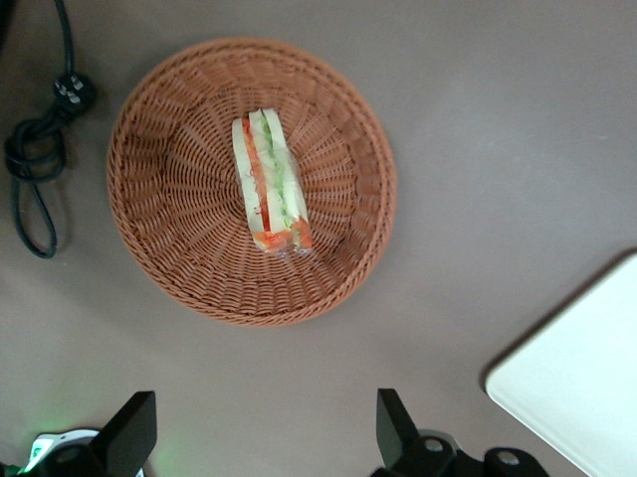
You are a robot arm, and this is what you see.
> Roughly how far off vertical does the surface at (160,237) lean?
Roughly 30°
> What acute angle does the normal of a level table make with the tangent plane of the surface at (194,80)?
Roughly 29°
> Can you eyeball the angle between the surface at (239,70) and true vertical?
Roughly 31°
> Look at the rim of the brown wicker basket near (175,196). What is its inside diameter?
Roughly 273 millimeters
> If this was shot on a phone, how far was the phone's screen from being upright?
Roughly 72°
